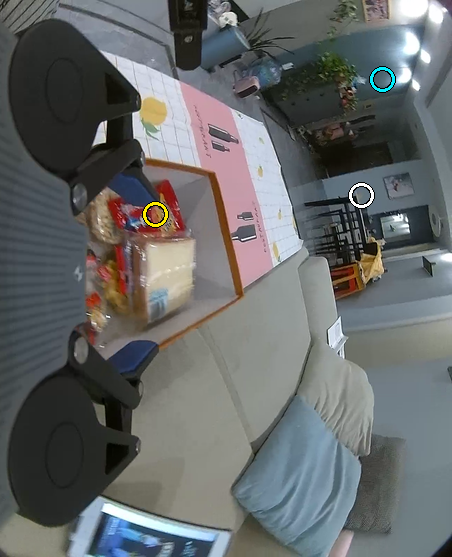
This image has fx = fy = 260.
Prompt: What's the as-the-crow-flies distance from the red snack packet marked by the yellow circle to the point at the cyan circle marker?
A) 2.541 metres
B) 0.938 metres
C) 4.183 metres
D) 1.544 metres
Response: C) 4.183 metres

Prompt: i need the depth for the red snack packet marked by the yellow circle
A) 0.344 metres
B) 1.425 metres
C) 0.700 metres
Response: A) 0.344 metres

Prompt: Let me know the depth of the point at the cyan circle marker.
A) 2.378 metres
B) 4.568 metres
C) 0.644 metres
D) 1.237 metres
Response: A) 2.378 metres

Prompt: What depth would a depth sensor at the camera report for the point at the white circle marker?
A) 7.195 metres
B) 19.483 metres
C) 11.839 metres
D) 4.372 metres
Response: D) 4.372 metres

